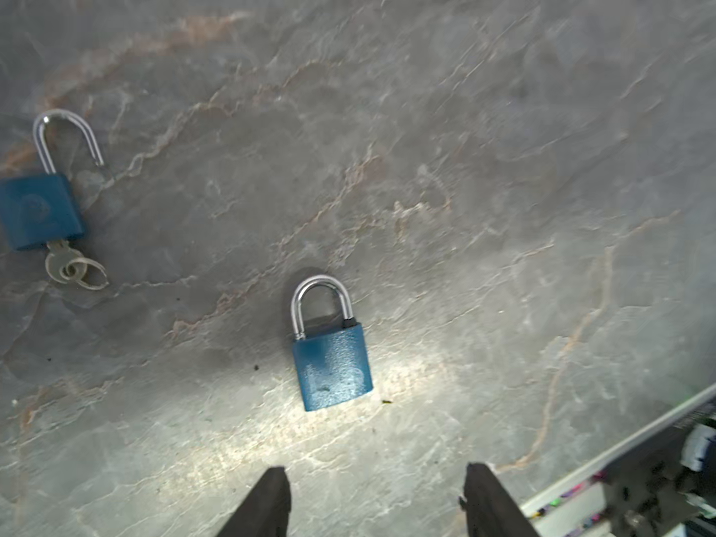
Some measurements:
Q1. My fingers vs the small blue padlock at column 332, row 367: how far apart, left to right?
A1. Left by 1.7 centimetres.

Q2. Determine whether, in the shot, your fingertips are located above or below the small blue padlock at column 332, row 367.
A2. Below.

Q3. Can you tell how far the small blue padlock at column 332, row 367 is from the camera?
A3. Approx. 17.0 centimetres.

